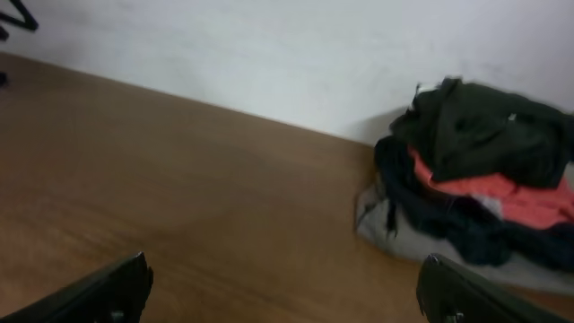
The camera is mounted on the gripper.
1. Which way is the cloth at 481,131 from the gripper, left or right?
Right.
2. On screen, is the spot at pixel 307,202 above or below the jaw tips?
Above.
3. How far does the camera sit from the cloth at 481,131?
33.9 cm.
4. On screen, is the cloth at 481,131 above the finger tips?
Yes.
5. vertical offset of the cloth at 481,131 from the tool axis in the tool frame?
3.8 cm down.
